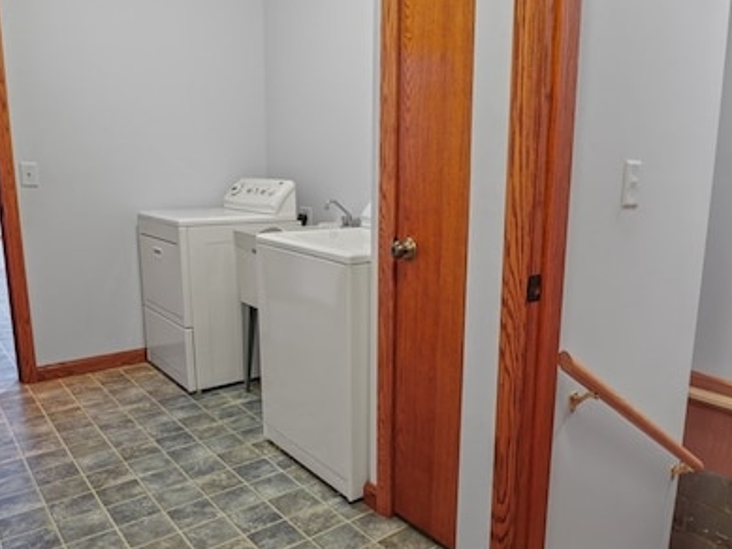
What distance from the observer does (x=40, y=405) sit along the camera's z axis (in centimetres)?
314

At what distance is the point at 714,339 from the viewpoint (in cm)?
271

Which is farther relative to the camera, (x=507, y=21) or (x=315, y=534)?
(x=315, y=534)

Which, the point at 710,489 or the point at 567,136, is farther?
the point at 710,489

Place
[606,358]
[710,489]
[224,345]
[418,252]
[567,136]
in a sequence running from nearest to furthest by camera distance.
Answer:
[567,136] → [606,358] → [418,252] → [710,489] → [224,345]

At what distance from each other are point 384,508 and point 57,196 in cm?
244

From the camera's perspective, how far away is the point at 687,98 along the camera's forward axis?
160cm

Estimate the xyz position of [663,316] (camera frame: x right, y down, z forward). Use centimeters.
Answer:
(91, 13, 171)

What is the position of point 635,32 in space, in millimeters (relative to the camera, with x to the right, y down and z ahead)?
(646, -579, 1373)

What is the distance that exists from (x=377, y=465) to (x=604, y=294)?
105 cm

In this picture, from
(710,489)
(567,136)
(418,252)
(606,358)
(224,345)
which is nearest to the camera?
(567,136)

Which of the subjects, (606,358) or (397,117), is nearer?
(606,358)

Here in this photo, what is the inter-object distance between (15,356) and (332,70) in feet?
7.56

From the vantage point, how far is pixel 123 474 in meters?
2.45

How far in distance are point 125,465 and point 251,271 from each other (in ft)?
3.37

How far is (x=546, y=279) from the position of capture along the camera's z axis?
4.13ft

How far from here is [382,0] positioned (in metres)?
1.85

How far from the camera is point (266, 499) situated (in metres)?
2.24

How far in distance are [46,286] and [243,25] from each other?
1852 millimetres

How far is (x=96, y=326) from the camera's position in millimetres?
3584

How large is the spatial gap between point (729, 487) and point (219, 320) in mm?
2655

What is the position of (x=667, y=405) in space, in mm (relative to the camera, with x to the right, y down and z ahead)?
(988, 429, 1830)

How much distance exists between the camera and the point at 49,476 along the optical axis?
2.46 m
